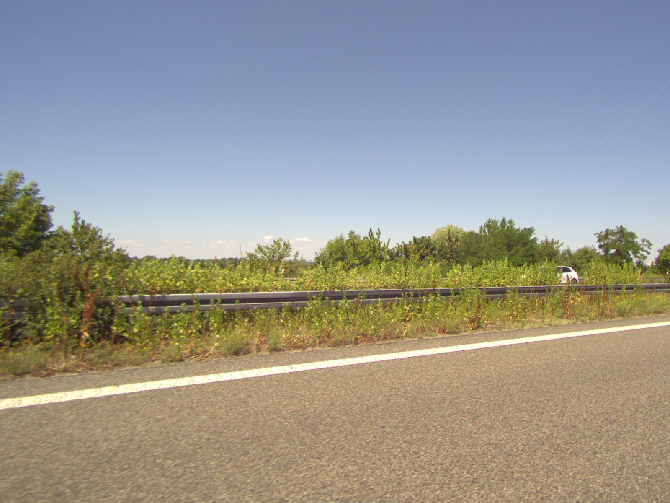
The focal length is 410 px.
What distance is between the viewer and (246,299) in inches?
305

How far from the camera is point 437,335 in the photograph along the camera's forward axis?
7.69 meters

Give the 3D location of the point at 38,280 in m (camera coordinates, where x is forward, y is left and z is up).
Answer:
(6.09, 4.21, -0.40)

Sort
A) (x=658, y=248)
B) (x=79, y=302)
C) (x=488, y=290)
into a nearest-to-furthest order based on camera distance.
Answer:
(x=79, y=302) → (x=488, y=290) → (x=658, y=248)

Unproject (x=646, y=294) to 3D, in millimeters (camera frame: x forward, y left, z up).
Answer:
(12760, -10023, -1306)

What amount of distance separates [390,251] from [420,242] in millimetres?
3560

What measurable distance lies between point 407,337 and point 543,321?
13.5 feet

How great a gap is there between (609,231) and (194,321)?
66.6 m

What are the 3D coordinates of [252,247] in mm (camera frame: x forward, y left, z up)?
(36423, 7169, 362)

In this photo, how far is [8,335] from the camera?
6201 mm

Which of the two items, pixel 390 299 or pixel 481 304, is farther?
pixel 481 304

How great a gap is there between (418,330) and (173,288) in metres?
4.67

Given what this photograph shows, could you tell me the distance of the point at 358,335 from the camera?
24.5ft

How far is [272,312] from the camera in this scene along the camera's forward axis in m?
8.50

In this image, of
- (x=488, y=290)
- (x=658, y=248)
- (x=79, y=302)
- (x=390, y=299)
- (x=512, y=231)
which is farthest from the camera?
(x=658, y=248)

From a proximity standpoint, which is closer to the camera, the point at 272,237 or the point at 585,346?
the point at 585,346

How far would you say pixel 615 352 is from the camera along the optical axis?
6605 mm

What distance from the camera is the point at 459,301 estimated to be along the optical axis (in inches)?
374

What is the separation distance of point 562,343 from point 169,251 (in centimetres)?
718

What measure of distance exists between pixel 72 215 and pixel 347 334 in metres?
26.9

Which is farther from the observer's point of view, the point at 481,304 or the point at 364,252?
the point at 364,252

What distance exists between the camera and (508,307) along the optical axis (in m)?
9.70

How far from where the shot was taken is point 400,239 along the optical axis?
131ft
